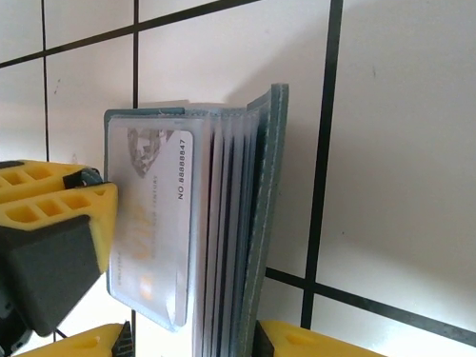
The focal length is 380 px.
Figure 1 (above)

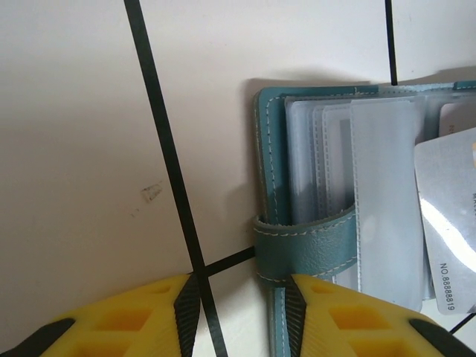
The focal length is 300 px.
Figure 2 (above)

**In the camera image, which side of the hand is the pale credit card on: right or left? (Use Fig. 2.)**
right

